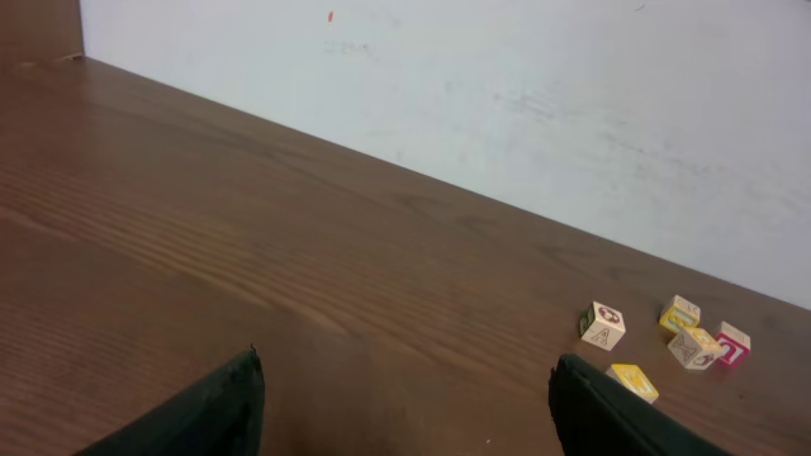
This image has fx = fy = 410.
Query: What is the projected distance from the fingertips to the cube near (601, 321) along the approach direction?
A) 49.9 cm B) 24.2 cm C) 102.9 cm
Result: B)
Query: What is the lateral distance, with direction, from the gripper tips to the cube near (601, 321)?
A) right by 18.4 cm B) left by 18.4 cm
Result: A)
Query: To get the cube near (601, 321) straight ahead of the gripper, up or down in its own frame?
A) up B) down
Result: B)
